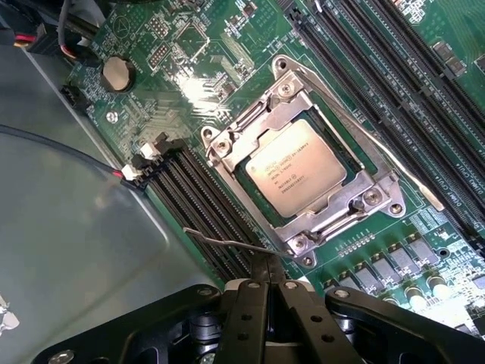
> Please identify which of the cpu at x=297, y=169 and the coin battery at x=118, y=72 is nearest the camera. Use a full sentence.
Between the cpu at x=297, y=169 and the coin battery at x=118, y=72, the lens is nearest to the cpu.
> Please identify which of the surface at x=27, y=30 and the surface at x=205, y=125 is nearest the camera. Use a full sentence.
Between the surface at x=27, y=30 and the surface at x=205, y=125, the lens is nearest to the surface at x=205, y=125.
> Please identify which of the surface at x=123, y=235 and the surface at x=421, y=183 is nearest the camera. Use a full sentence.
Between the surface at x=123, y=235 and the surface at x=421, y=183, the lens is nearest to the surface at x=421, y=183.
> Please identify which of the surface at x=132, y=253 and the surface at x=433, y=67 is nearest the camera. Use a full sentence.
Between the surface at x=132, y=253 and the surface at x=433, y=67, the lens is nearest to the surface at x=433, y=67.
